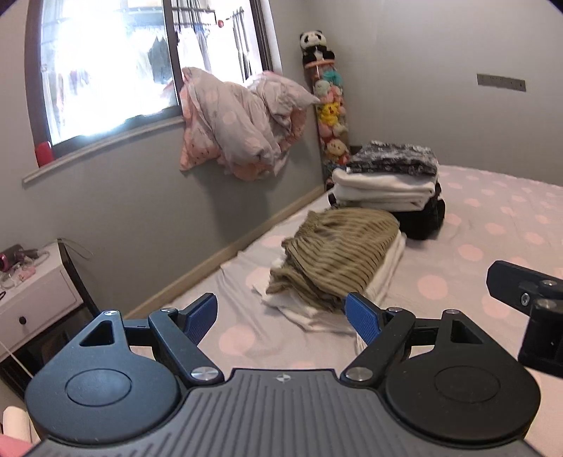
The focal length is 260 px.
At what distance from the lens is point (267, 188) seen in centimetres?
178.9

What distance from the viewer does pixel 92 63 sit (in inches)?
34.04

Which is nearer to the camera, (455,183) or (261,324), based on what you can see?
(261,324)

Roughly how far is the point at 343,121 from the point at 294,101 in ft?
2.11

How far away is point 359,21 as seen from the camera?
5.136ft

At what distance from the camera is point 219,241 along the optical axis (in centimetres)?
156.4

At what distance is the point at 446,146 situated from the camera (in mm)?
1659

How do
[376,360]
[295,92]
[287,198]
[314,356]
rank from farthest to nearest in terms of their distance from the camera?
[287,198]
[295,92]
[314,356]
[376,360]

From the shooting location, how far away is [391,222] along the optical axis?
54.0 centimetres

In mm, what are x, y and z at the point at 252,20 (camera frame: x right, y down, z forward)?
(-237, -1698, 1553)

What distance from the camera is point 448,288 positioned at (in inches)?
17.85

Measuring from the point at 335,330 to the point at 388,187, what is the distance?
13.96 inches

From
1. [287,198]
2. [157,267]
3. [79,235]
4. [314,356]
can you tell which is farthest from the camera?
[287,198]

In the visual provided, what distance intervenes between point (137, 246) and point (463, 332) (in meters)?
1.34

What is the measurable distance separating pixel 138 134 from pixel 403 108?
1862mm

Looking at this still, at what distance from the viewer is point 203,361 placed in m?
0.07

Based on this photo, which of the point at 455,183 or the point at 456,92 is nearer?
the point at 455,183

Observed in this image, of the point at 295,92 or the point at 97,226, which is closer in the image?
the point at 97,226

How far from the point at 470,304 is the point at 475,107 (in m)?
1.81

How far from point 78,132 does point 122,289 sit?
0.81 m

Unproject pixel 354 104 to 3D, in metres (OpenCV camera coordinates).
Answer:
(0.613, -1.110, 1.984)

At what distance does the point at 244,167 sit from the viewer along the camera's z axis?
4.473ft

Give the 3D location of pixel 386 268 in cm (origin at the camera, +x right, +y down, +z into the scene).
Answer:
(19.7, 6.4, 46.4)
